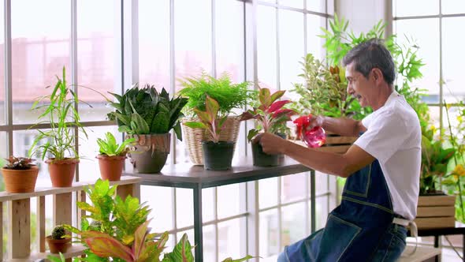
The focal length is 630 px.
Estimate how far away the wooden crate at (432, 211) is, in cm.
414.5
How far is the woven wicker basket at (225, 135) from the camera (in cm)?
294.3
